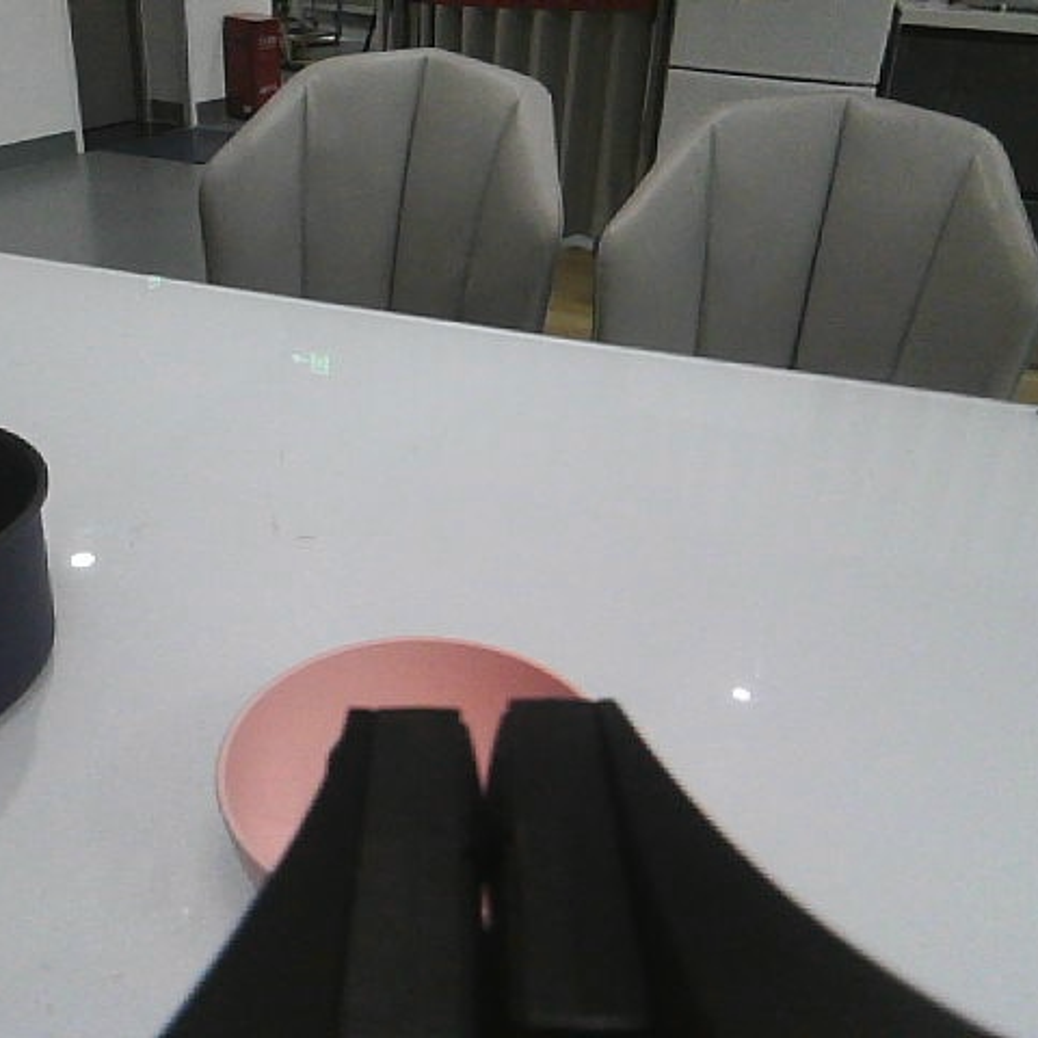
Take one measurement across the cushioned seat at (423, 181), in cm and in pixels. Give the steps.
True size ~ 41.4 cm
Edge pixels: (221, 152), (560, 201)
Size in the image = sqrt((560 - 221)**2 + (201 - 152)**2) = 343 px
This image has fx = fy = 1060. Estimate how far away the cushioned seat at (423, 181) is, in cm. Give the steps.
Depth = focal length * true size / size in the image = 1060 * 41.4 / 343 = 127.9 cm
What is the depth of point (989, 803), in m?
0.435
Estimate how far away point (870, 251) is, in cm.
116.4
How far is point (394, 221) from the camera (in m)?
1.338
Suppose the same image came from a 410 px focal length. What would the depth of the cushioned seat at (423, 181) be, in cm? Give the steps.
Depth = focal length * true size / size in the image = 410 * 41.4 / 343 = 49.5 cm
